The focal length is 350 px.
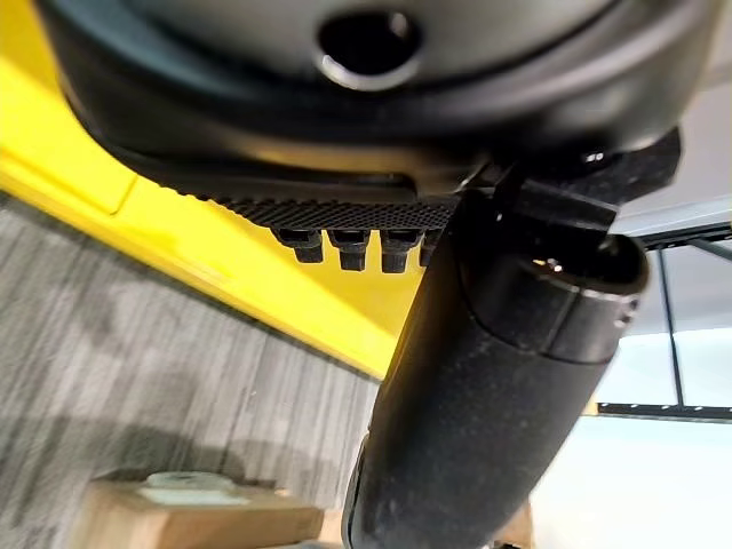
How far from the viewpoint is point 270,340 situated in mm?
724

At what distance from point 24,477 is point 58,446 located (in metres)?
0.045

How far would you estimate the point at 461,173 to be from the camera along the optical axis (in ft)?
0.192

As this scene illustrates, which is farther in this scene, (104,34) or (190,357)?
(190,357)

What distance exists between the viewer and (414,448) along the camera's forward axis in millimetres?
82

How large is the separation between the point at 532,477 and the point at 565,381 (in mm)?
30

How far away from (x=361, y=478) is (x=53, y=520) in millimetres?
586

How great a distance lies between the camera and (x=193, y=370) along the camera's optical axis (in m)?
0.596

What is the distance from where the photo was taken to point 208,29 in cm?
4.2

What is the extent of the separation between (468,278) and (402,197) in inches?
0.76

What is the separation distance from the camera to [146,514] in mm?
406

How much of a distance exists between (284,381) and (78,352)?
0.354 meters

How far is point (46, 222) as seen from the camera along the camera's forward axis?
0.460 meters

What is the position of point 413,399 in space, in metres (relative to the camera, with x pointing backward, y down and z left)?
(-0.080, 0.026, -0.007)

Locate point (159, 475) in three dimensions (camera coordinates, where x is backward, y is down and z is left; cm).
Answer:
(-52.5, 28.3, 33.8)

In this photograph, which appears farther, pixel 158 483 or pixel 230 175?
pixel 158 483

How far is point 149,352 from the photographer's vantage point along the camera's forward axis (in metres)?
0.543

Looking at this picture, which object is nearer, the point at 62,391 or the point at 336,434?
the point at 62,391

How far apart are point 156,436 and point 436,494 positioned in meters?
0.609

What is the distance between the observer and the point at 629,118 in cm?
4.9

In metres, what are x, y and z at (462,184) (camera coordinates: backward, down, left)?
(-0.062, -0.019, -0.014)

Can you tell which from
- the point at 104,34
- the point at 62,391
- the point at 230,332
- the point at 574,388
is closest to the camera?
the point at 104,34

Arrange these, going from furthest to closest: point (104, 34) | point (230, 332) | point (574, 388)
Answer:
point (230, 332) > point (574, 388) > point (104, 34)
